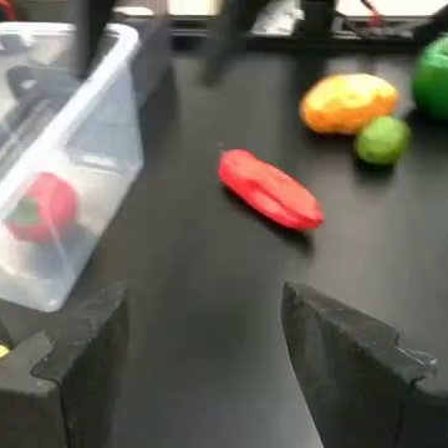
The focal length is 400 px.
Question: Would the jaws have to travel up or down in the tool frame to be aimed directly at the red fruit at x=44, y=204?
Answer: It's down.

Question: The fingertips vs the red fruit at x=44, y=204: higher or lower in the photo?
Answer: The fingertips are lower in the photo.

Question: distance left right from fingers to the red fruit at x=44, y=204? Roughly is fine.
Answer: Should be 10cm left.

